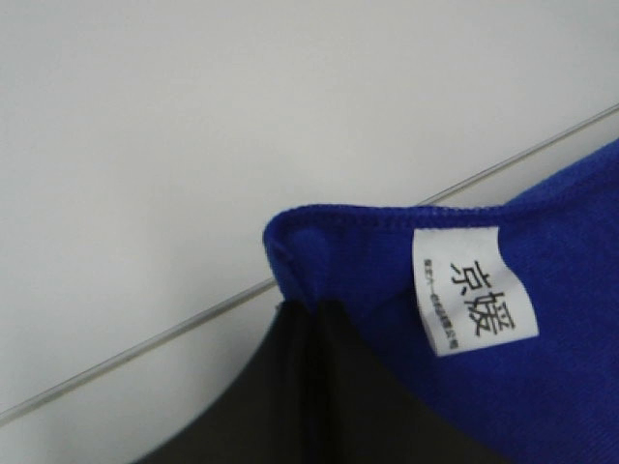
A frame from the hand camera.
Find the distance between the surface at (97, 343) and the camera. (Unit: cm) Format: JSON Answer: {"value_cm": 18.0}
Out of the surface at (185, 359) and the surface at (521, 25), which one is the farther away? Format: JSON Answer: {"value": "surface at (521, 25)"}
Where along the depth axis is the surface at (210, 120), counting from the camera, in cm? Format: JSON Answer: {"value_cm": 24.9}
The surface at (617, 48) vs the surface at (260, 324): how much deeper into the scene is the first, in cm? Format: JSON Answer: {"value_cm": 8.8}
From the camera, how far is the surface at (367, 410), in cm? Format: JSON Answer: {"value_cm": 7.2}
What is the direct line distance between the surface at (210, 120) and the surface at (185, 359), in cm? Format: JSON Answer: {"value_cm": 12.5}
